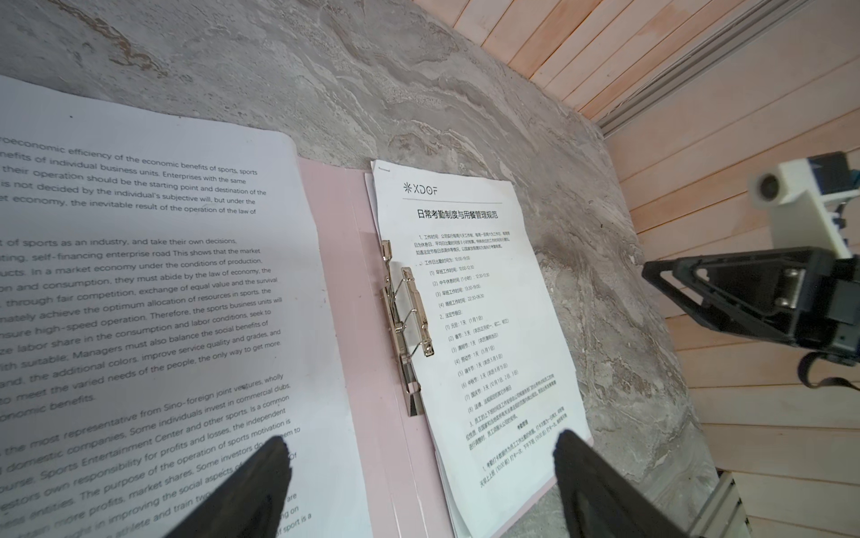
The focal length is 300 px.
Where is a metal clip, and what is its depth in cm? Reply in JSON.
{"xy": [389, 292], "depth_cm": 25.0}
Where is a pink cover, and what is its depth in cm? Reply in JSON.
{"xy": [407, 507], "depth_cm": 21.1}
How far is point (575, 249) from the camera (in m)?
0.47
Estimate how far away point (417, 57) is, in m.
0.38
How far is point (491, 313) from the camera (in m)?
0.31
